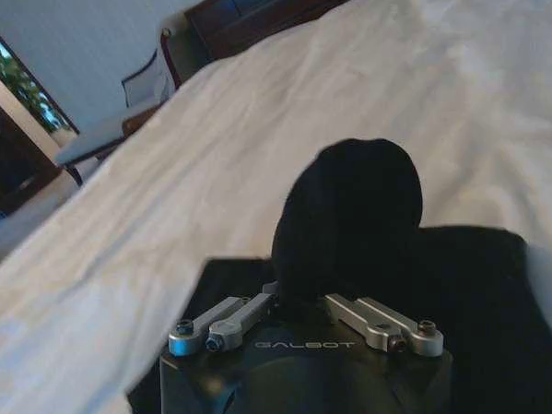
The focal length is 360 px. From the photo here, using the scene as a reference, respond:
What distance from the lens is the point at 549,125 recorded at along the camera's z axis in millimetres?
329

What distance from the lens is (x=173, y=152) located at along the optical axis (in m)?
0.77

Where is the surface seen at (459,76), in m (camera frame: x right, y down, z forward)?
(0.239, -0.171, 0.469)

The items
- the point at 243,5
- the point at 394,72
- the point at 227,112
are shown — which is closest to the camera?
the point at 394,72

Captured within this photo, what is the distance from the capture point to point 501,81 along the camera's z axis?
1.341 feet

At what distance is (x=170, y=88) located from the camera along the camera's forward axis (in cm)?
296.6

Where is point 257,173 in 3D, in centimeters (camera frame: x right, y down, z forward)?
(-2.6, -4.6, 50.7)

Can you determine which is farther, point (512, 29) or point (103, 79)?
point (103, 79)

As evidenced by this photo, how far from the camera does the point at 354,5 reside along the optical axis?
1123 mm

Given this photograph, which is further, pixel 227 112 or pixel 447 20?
pixel 227 112

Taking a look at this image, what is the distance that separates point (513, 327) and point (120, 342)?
332 millimetres

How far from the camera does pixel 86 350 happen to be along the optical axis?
36.7cm

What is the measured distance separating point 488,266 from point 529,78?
27.9 cm

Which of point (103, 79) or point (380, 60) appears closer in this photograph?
point (380, 60)

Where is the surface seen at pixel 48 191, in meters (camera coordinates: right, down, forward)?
(-2.654, -0.182, 4.171)

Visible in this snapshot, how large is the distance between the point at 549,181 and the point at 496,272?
11.7cm

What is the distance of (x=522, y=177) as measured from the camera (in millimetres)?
301

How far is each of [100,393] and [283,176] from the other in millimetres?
303

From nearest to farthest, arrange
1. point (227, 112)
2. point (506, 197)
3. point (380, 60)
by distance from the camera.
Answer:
point (506, 197), point (380, 60), point (227, 112)

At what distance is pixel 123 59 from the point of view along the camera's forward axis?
3603 mm

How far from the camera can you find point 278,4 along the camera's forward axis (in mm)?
2655

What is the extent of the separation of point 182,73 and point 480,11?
266.4 cm

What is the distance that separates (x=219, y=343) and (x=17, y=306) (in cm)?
54.2
